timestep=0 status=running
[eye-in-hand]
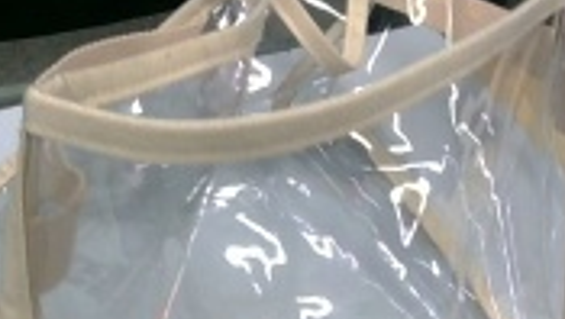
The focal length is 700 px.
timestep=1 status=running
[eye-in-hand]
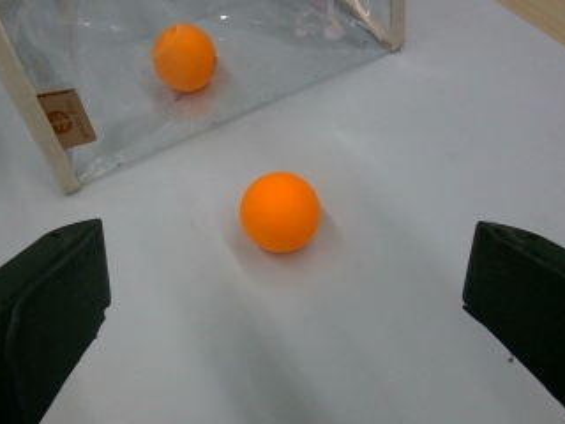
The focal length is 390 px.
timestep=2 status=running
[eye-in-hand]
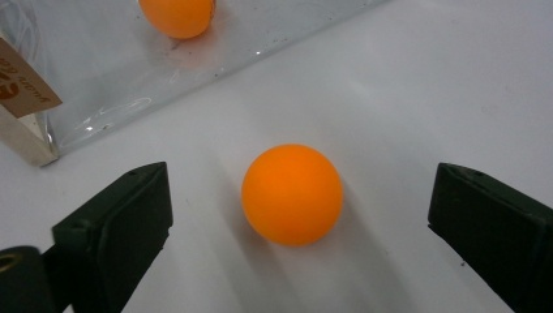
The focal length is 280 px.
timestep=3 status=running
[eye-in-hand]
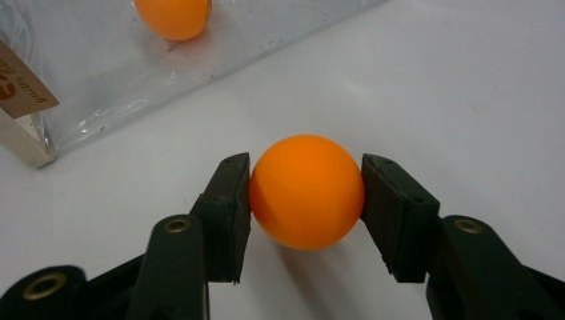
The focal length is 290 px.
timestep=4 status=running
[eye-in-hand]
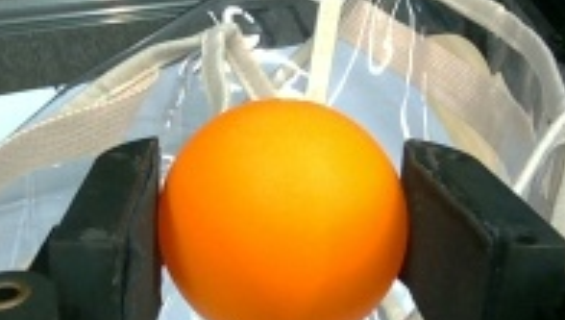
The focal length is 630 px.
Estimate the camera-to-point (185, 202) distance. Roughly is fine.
4 in.
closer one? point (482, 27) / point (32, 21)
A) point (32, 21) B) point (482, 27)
B)
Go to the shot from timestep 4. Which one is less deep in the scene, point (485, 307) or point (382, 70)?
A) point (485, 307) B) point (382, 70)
A)
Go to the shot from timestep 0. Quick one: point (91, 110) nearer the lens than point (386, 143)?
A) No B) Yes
B)
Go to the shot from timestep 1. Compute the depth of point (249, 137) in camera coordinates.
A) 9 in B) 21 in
A)
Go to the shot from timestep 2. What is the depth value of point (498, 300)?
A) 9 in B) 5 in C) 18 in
B)
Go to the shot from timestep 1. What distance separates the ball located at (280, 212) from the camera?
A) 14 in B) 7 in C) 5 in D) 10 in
B)
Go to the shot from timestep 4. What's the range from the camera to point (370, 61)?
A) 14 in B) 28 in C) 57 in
A)
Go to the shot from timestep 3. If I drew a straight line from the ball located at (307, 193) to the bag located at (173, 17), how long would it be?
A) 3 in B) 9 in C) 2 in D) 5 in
D)
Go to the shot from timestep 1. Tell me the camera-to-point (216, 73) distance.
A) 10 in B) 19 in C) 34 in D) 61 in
A)
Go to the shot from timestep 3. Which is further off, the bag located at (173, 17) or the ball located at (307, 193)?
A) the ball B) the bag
B)
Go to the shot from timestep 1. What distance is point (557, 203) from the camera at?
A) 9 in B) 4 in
A)
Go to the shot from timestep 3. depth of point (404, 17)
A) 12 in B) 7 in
B)
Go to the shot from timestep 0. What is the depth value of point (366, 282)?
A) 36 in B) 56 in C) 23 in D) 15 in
D)
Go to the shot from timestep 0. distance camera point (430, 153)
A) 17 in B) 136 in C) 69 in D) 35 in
A)
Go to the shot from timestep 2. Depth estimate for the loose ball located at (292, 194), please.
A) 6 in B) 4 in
B)
